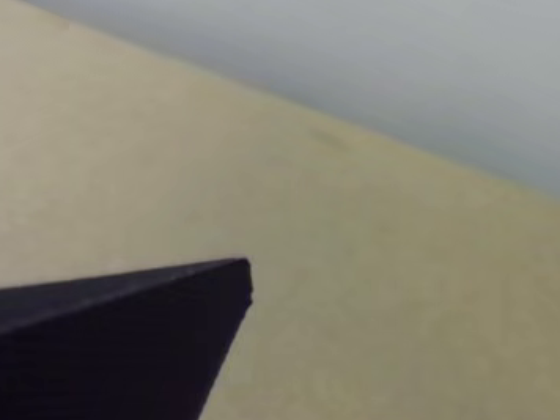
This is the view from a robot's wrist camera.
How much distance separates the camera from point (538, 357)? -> 346 mm
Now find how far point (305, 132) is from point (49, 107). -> 229 mm
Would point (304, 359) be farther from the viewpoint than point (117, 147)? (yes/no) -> No
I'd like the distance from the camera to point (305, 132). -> 486 mm
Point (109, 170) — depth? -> 379 mm
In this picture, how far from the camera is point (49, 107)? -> 408 mm
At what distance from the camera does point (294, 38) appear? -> 521 mm
